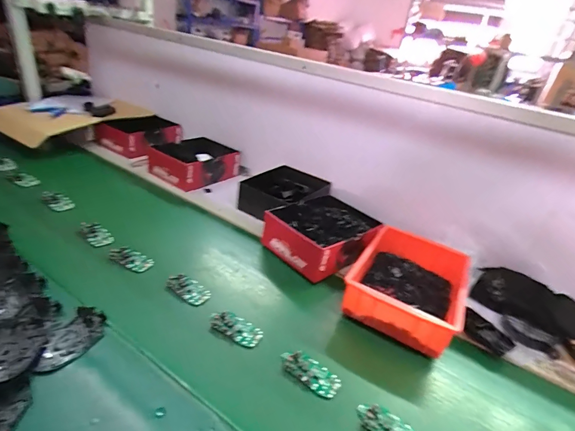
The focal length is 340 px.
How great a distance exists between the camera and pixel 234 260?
0.79m

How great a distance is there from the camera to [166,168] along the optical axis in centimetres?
104.7

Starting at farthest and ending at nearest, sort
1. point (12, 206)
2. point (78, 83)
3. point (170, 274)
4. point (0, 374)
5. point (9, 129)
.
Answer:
point (78, 83) > point (9, 129) > point (12, 206) > point (170, 274) > point (0, 374)

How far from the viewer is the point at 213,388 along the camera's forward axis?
53.8 centimetres

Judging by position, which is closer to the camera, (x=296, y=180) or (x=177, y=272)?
(x=177, y=272)

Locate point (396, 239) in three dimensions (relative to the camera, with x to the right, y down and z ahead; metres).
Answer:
(0.269, 0.059, 0.842)

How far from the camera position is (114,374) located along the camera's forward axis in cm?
51.0

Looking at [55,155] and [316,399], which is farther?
[55,155]

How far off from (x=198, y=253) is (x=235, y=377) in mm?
347

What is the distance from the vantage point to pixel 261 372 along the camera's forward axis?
55.7 cm

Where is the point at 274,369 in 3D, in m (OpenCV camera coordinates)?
(-0.022, 0.254, 0.560)

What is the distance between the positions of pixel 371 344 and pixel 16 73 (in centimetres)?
159.2

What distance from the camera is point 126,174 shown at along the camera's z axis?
108.2cm

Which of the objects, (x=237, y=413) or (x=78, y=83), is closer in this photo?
(x=237, y=413)

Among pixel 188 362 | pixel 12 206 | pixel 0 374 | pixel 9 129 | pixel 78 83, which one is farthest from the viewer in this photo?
pixel 78 83

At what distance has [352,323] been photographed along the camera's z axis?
673 millimetres

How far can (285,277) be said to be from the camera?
2.560ft

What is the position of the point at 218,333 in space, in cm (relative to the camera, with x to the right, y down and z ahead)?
(-12.2, 20.9, 60.4)

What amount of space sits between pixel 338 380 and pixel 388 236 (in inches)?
15.74

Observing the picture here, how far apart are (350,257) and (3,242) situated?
29.05 inches

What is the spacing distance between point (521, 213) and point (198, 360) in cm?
76.1

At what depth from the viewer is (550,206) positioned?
0.75m

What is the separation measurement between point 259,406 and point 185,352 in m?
0.16
